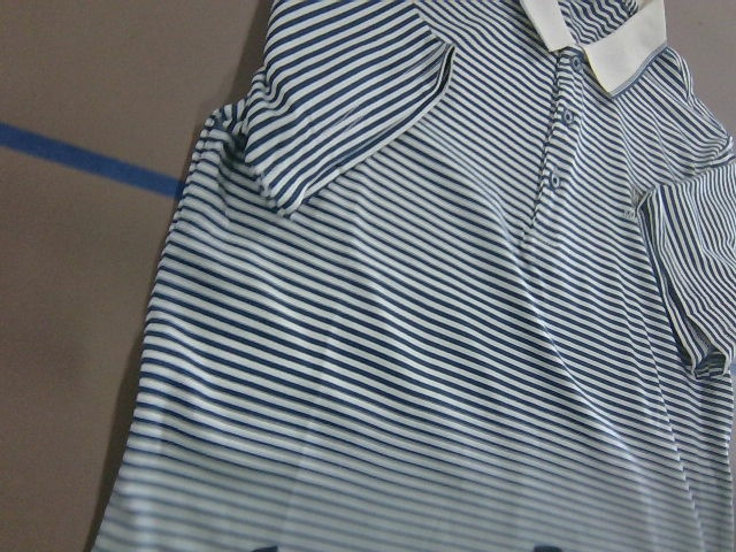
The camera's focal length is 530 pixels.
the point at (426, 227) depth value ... 32 cm
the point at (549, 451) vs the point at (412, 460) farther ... the point at (549, 451)
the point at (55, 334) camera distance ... 22 cm
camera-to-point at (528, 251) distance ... 35 cm
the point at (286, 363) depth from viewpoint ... 26 cm
